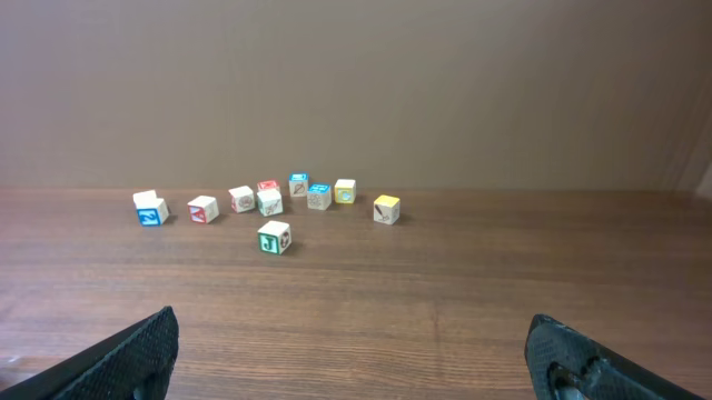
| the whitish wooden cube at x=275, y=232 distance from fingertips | 0.372 metres |
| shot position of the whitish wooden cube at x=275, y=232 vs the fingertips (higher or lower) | higher |
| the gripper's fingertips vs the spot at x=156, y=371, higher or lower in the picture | higher |
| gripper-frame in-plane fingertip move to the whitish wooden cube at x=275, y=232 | left: 0.099 metres, down: 0.156 metres |
